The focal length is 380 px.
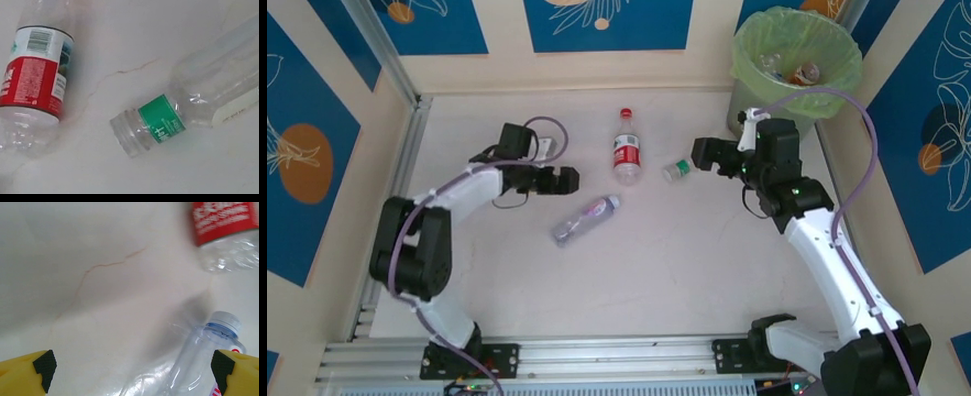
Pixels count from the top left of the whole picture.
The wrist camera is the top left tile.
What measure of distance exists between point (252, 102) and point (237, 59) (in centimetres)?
3.9

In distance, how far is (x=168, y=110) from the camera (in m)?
0.32

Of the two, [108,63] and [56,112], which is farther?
[108,63]

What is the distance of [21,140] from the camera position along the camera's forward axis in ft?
1.15

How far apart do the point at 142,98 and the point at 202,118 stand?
0.272ft

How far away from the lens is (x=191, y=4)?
41.5 centimetres

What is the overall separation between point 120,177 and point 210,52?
14.0cm

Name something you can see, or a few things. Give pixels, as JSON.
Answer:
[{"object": "green neck band", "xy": [161, 119]}]

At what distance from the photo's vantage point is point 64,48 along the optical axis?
39.1cm

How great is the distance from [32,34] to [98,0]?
0.358 ft

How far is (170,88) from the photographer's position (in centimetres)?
33.1

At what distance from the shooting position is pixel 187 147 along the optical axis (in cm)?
35.5

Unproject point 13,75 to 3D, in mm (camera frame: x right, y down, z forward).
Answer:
(-114, -21, 369)

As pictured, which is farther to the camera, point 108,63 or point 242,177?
point 108,63

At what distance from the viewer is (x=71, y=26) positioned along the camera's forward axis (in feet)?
1.39

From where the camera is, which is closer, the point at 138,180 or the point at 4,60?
the point at 138,180

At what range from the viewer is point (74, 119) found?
398 mm

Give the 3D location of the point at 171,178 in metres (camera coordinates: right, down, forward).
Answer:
(0.037, 0.072, 0.347)
